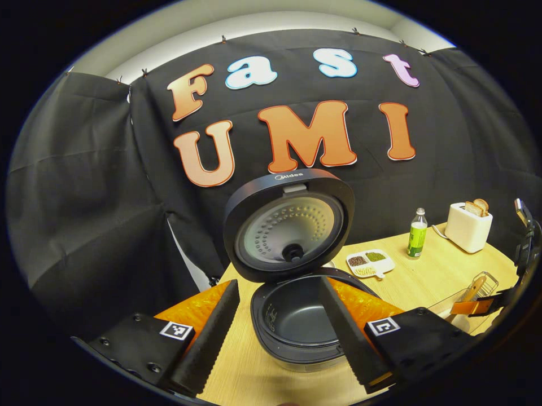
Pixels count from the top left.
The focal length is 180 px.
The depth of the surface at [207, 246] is 104.1 cm.
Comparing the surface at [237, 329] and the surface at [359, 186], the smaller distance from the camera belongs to the surface at [237, 329].
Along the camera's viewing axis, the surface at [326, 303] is 11.7 cm out.
